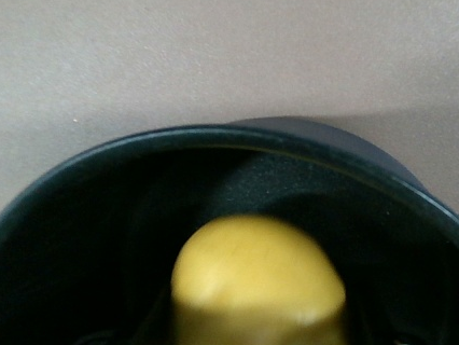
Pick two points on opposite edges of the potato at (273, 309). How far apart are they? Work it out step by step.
True size ≈ 5.4 cm
Opposite edges: (174, 309), (345, 309)
Size in the image = 345 - 174 = 171 px
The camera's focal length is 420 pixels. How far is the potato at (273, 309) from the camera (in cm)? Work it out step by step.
Depth = focal length × true size / size in the image = 420 × 5.4 / 171 = 13.3 cm
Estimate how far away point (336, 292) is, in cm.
13.3
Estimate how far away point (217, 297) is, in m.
0.126
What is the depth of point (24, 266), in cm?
12.4
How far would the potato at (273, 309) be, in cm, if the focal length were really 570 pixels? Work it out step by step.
Depth = focal length × true size / size in the image = 570 × 5.4 / 171 = 18.0 cm
